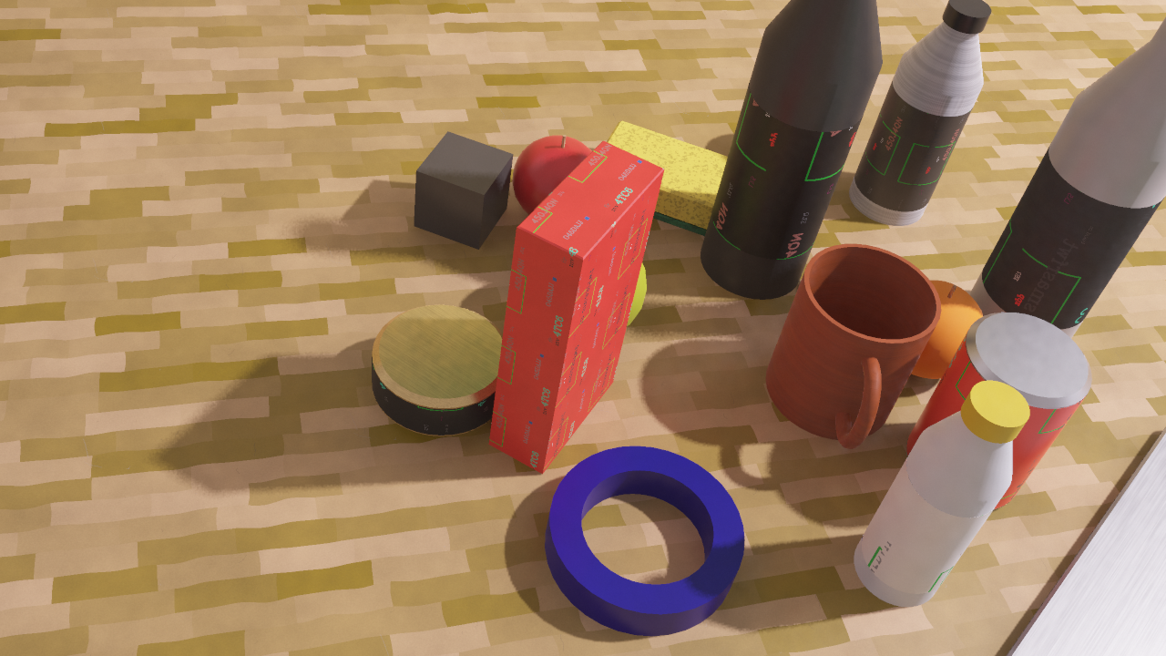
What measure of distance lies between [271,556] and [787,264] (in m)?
0.397

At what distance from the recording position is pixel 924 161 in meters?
0.856

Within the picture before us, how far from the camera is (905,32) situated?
1109 mm

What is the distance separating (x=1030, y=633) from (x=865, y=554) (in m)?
0.100

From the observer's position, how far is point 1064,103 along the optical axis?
1.061m

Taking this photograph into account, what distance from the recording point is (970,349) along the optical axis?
0.661 meters

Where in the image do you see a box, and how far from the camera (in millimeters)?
(570,302), 585 millimeters

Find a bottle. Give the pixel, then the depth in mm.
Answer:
[942, 497], 591 mm

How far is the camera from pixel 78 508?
0.632 meters

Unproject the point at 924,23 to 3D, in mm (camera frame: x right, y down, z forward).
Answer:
(335, -300, 1126)

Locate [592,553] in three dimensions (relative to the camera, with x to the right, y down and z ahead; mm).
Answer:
(5, 124, 630)

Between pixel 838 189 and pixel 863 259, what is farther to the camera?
pixel 838 189

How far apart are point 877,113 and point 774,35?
1.106 feet

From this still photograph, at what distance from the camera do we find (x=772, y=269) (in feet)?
2.628

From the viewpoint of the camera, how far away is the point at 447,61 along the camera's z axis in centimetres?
97.1

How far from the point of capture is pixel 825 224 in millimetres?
891

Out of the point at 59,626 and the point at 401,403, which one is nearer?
the point at 59,626

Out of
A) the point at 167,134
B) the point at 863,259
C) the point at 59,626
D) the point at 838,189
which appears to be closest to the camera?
the point at 59,626

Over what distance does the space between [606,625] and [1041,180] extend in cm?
39.7
